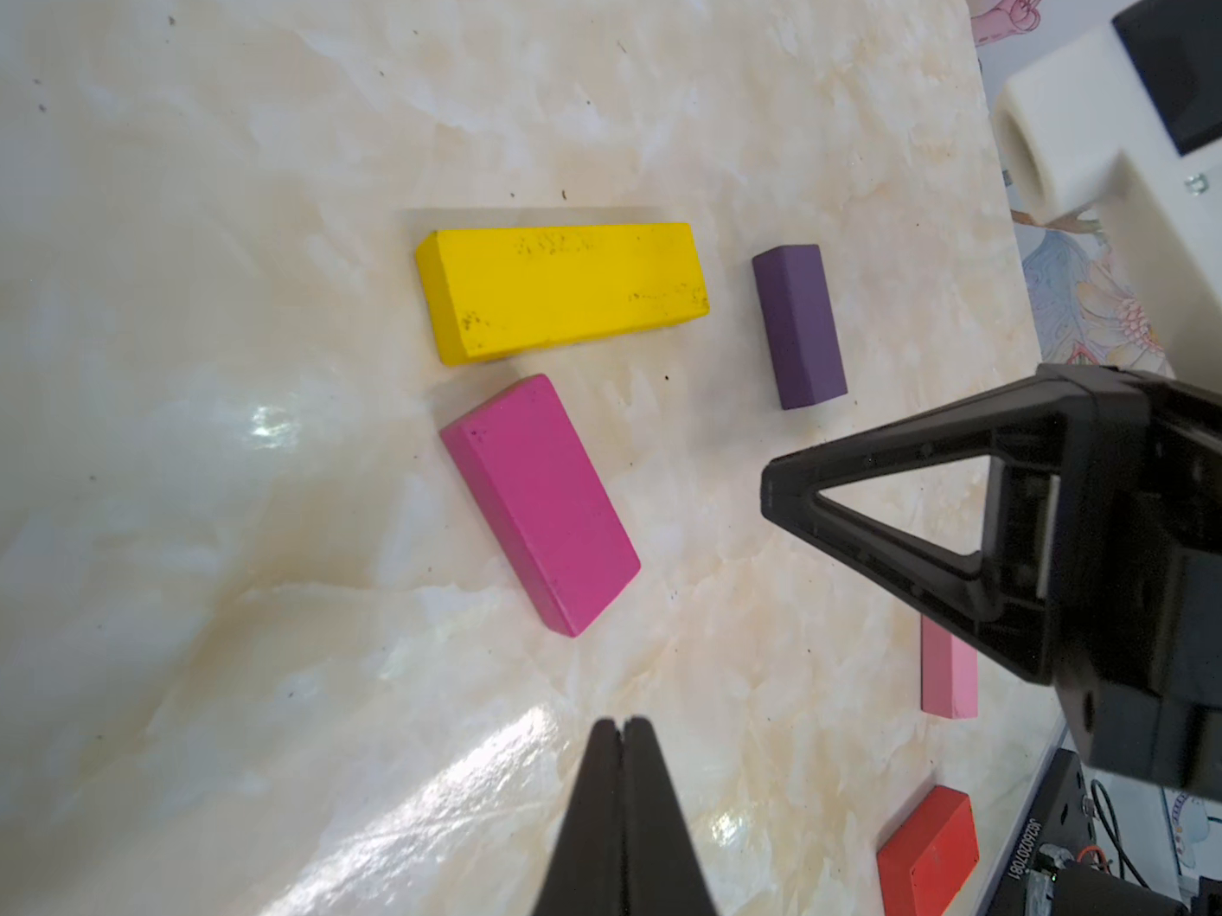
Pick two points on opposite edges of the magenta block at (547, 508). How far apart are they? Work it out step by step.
Real size ≈ 6.0 cm
Edge pixels: (490, 400), (602, 611)
Apparent size = √((602 - 490)² + (611 - 400)²) = 239 px
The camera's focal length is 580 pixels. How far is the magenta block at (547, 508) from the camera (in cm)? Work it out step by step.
Depth = focal length · real size / apparent size = 580 · 6.0 / 239 = 14.6 cm
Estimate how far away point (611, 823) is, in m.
0.07
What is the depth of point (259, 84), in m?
0.13
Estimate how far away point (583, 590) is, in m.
0.15
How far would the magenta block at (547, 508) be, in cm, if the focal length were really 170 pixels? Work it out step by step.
Depth = focal length · real size / apparent size = 170 · 6.0 / 239 = 4.3 cm
